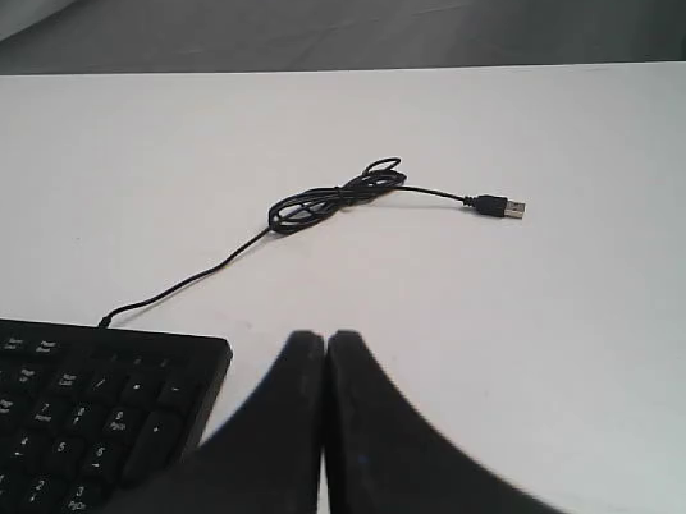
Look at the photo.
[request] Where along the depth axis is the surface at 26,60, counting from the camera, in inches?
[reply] 44.2 inches.
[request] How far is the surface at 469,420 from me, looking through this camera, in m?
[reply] About 0.314 meters from the camera.
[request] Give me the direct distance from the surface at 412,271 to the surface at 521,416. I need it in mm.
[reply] It's about 120 millimeters.
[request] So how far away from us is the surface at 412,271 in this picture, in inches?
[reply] It's roughly 15.9 inches from the lens.
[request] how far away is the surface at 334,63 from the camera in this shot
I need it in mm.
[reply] Maybe 1074 millimeters.
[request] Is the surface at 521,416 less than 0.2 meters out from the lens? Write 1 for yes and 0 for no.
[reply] 0
